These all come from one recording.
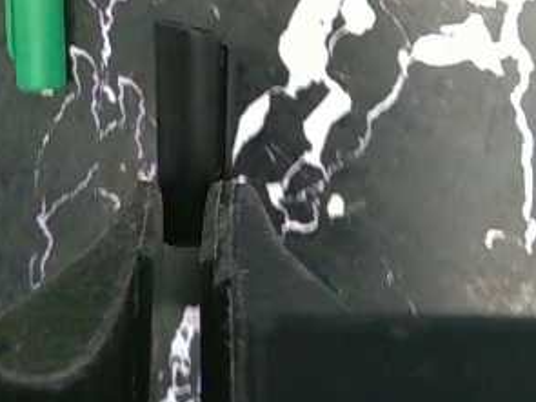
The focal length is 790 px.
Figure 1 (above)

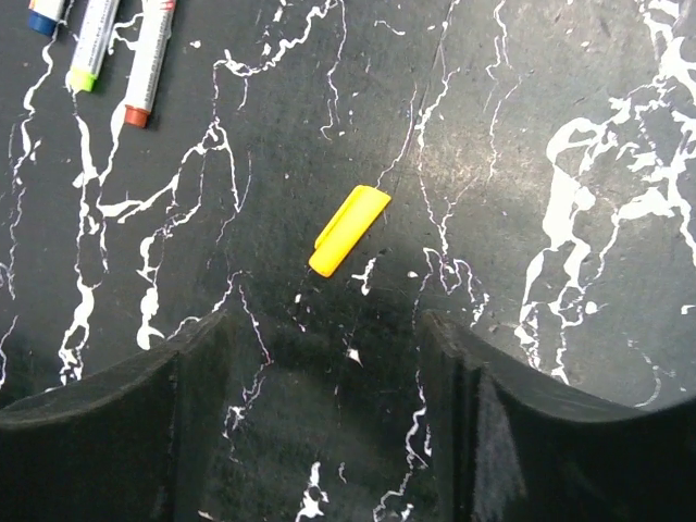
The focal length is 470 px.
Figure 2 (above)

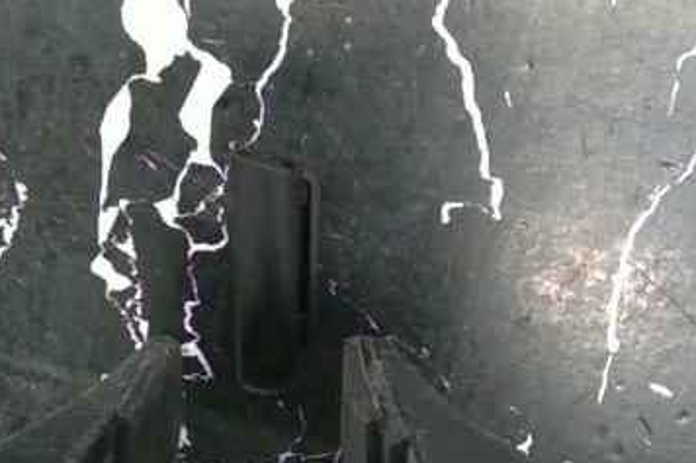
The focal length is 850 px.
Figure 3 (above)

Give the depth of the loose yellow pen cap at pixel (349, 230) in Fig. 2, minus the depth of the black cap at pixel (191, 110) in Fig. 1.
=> 4.9cm
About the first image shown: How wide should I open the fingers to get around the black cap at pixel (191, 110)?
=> 1.3cm
